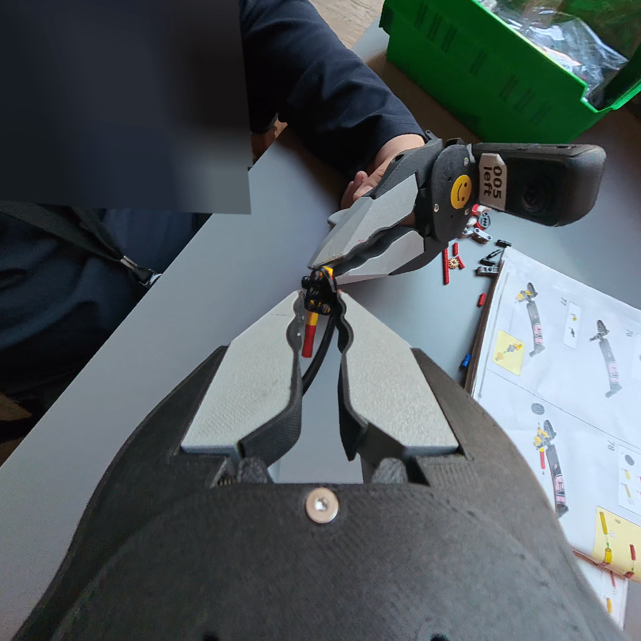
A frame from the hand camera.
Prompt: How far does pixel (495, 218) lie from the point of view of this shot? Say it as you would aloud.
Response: Three hundred thirty-six millimetres

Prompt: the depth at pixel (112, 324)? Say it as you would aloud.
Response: Three hundred five millimetres

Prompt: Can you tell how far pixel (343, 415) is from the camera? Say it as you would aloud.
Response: Seventy-eight millimetres

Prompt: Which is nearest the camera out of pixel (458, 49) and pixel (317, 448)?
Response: Pixel (317, 448)

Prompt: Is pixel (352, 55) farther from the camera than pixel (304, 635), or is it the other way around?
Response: Pixel (352, 55)

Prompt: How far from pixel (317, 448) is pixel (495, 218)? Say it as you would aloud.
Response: Three hundred forty-two millimetres

